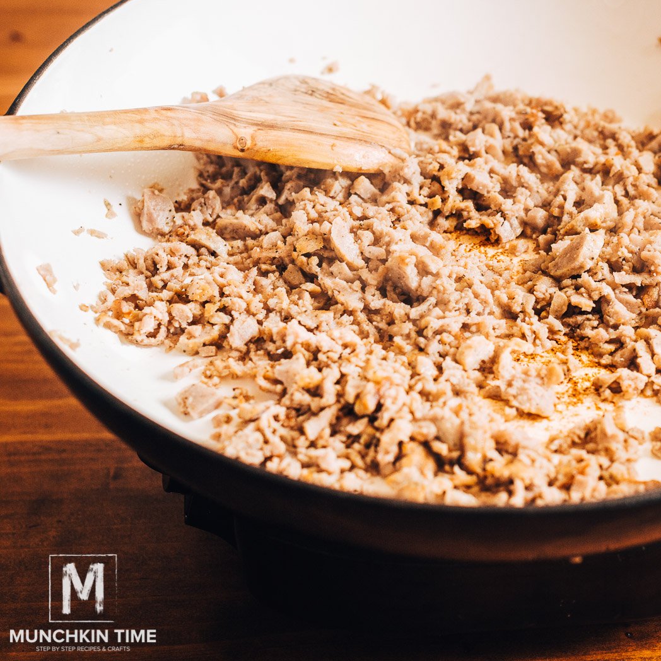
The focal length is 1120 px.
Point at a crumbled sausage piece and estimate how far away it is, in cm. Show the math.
Position in the image: (198, 400)
Endpoints: (176, 403), (222, 396)
Size in the image = √((222 - 176)² + (403 - 396)²) = 47 px
Real size ≈ 1.5 cm
Depth = focal length × real size / size in the image = 1120 × 1.5 / 47 = 35.7 cm
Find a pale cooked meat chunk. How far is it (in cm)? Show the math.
Position in the image: (156, 212)
Endpoints: (151, 188), (159, 234)
Size in the image = √((159 - 151)² + (234 - 188)²) = 47 px
Real size ≈ 1.8 cm
Depth = focal length × real size / size in the image = 1120 × 1.8 / 47 = 42.9 cm
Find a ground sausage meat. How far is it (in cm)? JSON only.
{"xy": [463, 318], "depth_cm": 39.6}
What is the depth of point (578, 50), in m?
0.523
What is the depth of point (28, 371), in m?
0.478
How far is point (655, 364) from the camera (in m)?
0.387
